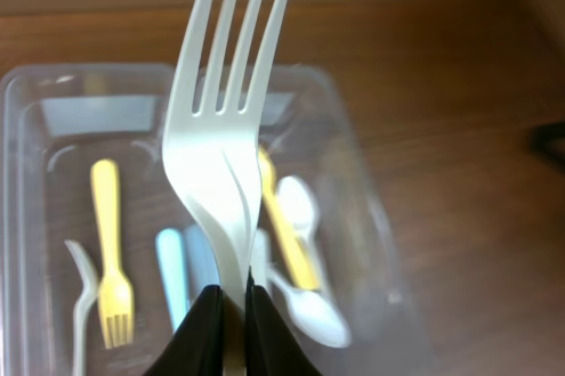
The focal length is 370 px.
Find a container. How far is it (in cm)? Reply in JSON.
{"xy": [81, 109], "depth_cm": 31.4}
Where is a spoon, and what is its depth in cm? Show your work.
Location: (317, 318)
Opposite edges: (295, 323), (317, 294)
Span in the image = sqrt((317 - 295)^2 + (323 - 294)^2) = 36 px
True span: about 3.4 cm
Distance from the camera = focal length * true span / span in the image = 370 * 3.4 / 36 = 34.9 cm
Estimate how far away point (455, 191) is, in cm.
46.6
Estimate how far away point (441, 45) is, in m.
0.584
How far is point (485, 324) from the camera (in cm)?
40.0
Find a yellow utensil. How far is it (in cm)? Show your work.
Location: (114, 289)
Opposite edges: (105, 159), (119, 346)
Span in the image = sqrt((119 - 105)^2 + (346 - 159)^2) = 188 px
True span: about 16.1 cm
Distance from the camera = focal length * true span / span in the image = 370 * 16.1 / 188 = 31.7 cm
